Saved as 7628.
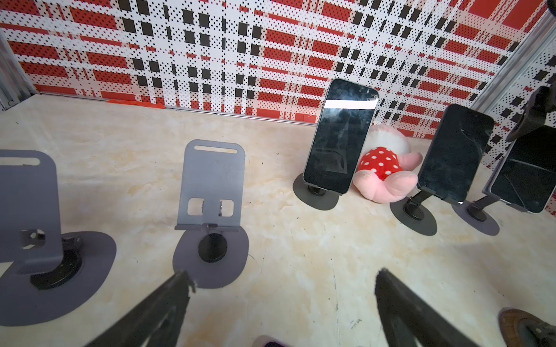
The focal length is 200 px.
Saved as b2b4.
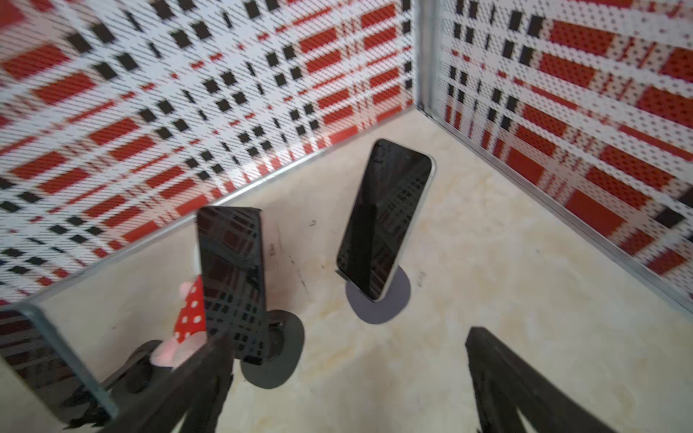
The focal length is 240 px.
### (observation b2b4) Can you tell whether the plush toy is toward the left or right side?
left

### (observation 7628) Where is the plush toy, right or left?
right

